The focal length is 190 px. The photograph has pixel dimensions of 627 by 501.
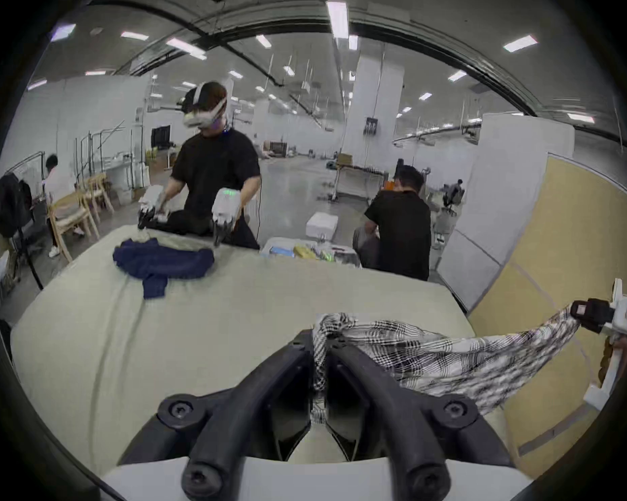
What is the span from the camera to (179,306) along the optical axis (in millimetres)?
496

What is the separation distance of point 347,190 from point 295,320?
373.8cm

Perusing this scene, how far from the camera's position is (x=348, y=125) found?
3.310 m

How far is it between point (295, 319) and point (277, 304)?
0.081m

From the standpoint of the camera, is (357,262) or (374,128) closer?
(357,262)

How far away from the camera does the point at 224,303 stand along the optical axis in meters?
0.558

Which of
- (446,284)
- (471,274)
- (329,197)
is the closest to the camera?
(471,274)

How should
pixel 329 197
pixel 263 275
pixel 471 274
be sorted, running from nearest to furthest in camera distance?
pixel 263 275 → pixel 471 274 → pixel 329 197

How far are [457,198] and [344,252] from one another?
638.7 cm

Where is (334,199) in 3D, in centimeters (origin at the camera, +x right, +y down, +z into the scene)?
(43.6, -104.5, 379.8)

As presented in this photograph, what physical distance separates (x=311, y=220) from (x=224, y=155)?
4.806 ft

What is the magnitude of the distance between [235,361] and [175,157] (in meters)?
7.985

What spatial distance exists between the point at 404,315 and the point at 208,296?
0.695 metres

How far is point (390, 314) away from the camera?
626 millimetres

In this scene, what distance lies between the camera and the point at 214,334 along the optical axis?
1.492 feet

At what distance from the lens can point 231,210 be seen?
66.5cm

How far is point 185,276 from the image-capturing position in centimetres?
59.7

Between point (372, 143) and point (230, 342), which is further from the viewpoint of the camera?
point (372, 143)

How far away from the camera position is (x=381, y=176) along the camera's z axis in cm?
347.6

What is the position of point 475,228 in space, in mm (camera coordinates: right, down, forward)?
(1418, -187, 1272)

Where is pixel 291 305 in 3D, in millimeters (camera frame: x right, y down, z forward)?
(-73, 180, 601)

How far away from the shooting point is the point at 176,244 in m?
0.783

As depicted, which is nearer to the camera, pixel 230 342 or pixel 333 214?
pixel 230 342
